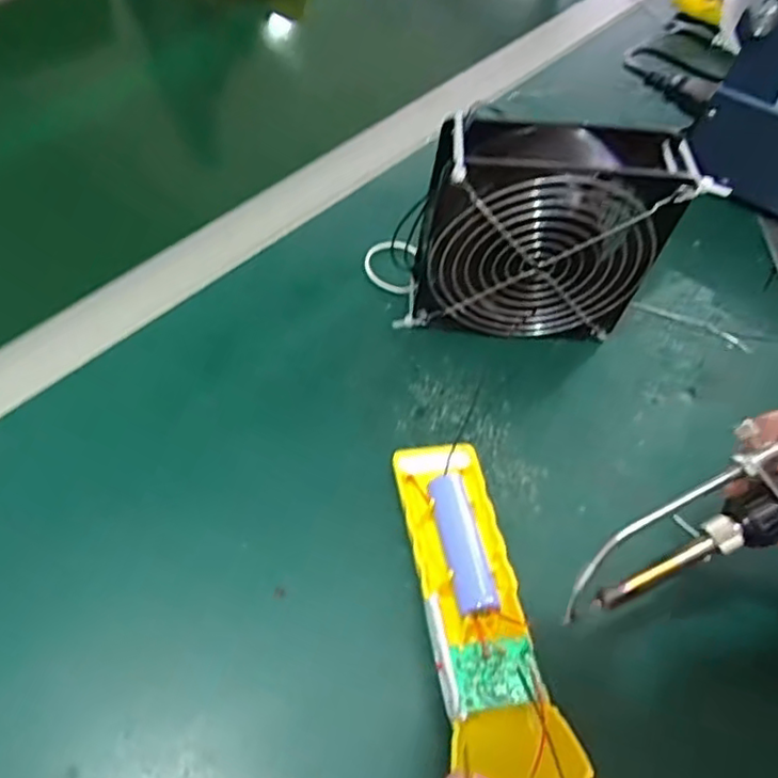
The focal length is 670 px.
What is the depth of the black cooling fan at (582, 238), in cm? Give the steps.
Opposite edges: (427, 194), (729, 194)
Physical size: about 16.9 cm
Size in pixels = 729 - 427 = 302 px
Depth = focal length * physical size / size in pixels = 670 * 16.9 / 302 = 37.5 cm
